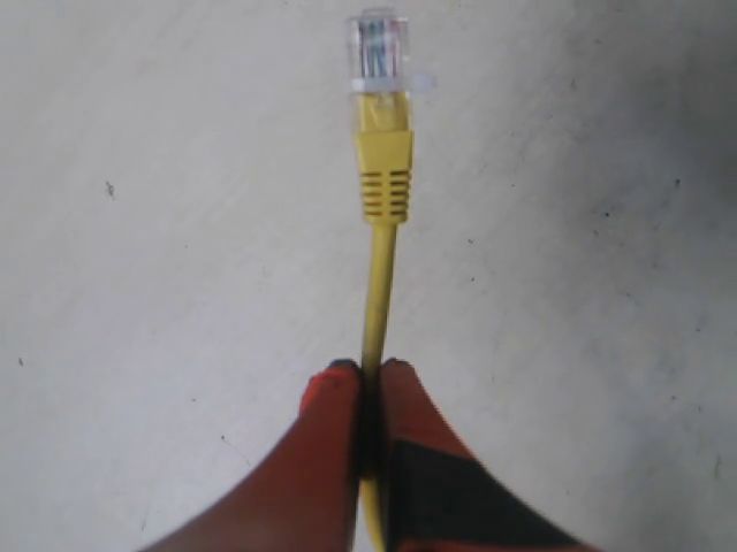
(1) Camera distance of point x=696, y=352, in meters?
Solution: Roughly 0.189 m.
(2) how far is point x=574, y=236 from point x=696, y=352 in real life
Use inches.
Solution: Looks like 2.1 in.
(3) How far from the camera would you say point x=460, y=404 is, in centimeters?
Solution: Its depth is about 20.4 cm.
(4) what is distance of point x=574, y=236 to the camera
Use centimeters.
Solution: It's roughly 19.9 cm from the lens.
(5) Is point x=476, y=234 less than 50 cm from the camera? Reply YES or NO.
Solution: YES
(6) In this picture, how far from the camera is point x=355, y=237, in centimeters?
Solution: Point x=355, y=237 sits about 21.5 cm away.
